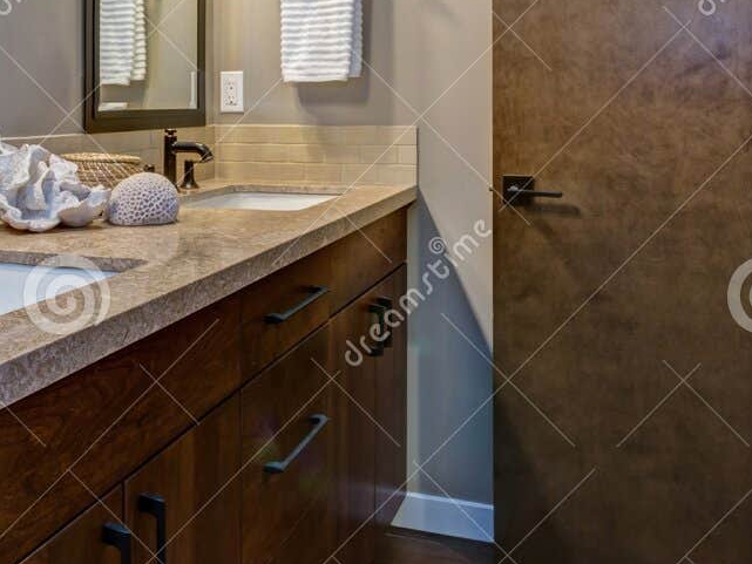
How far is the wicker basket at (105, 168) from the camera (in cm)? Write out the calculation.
Edge pixels: (67, 160), (148, 166)
Physical size ≈ 16.9 cm
Size in the image = √((148 - 67)² + (166 - 160)²) = 81 px
Focal length ≈ 910 px
Distance from the camera = focal length · physical size / size in the image = 910 · 16.9 / 81 = 189.9 cm
